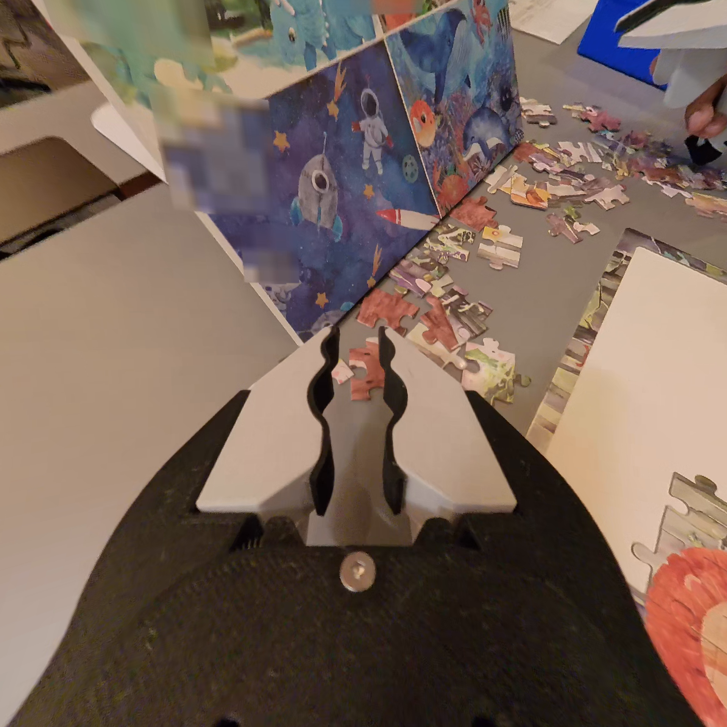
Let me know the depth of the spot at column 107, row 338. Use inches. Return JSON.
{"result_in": 7.3}

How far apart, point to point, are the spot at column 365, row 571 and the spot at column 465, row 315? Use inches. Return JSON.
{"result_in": 7.2}

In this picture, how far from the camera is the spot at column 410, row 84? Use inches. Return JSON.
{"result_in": 7.7}

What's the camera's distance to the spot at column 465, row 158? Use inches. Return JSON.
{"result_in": 9.7}

